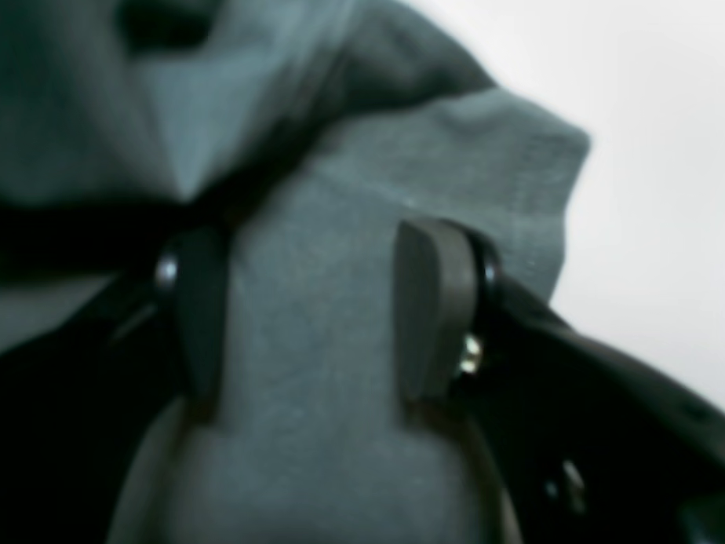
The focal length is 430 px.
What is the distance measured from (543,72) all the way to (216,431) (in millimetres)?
134

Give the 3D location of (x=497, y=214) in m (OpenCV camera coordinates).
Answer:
(0.036, -0.015, 0.118)

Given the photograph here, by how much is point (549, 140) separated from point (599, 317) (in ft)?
0.170

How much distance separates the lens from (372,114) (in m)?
0.118

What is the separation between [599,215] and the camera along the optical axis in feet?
0.421

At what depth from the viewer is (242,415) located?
106 millimetres

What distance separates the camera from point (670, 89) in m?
0.133

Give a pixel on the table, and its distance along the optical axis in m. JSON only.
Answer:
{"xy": [708, 182], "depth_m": 0.134}

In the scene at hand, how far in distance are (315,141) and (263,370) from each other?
0.062m

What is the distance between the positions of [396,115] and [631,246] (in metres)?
0.077

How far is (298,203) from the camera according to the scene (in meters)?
0.113

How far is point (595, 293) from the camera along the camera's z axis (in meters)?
0.128

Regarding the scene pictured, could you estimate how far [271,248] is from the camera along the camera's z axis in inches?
4.37

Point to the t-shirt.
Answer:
(315, 425)

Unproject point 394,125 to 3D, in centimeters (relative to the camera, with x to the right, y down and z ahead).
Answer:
(0.8, -4.0, 11.8)

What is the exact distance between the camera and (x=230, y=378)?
107 millimetres
